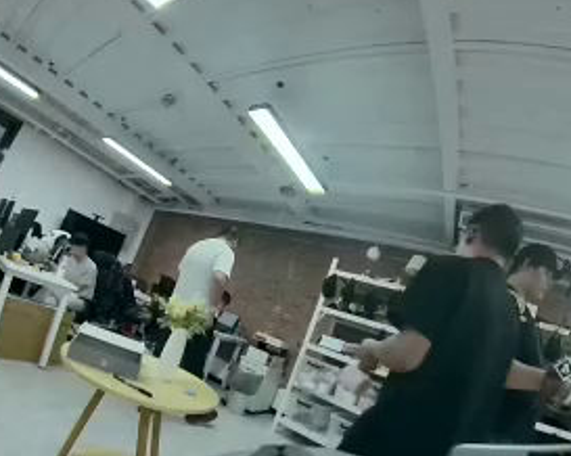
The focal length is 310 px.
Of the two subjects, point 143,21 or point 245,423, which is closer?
point 143,21

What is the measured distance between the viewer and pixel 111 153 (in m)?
4.717

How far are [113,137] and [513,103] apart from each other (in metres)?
4.266

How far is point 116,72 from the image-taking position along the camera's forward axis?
3.031 metres

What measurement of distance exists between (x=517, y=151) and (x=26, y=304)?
4.046 metres

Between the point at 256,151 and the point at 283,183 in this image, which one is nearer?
the point at 256,151

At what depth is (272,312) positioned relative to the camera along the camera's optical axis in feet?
13.673

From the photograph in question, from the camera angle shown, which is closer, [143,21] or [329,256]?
[143,21]

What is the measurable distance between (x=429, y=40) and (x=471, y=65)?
1.476 feet

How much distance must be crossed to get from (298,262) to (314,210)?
85.4cm

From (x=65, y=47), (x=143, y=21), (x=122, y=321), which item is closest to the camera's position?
(x=143, y=21)

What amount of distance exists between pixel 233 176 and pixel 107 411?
11.423ft

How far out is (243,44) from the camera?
2317mm

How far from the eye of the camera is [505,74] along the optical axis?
171.8 centimetres

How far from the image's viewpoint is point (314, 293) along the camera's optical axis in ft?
13.239

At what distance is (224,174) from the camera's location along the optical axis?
463.1cm

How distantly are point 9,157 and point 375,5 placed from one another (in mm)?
5438

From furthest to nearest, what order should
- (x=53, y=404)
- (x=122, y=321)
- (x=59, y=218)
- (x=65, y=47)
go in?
(x=59, y=218) → (x=122, y=321) → (x=65, y=47) → (x=53, y=404)

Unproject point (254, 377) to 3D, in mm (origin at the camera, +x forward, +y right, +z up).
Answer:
(3277, -353, -1693)

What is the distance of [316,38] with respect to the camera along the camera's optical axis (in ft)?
6.834

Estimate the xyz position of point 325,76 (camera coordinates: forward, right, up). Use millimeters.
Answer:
(2372, 306, 1174)

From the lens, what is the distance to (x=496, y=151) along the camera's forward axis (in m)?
2.311

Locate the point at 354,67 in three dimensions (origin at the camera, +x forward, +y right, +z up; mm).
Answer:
(2205, 497, 1168)
